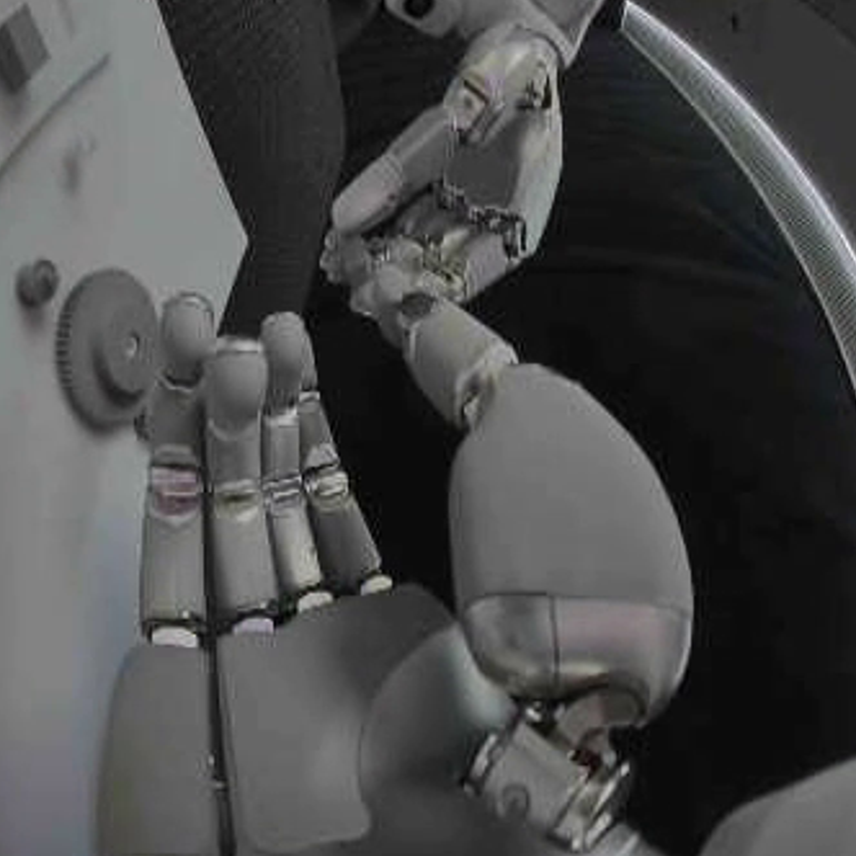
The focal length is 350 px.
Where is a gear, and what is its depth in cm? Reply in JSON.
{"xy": [104, 341], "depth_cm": 12.0}
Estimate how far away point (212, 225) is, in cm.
22.3
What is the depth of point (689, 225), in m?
0.86
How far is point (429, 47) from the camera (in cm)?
139.9
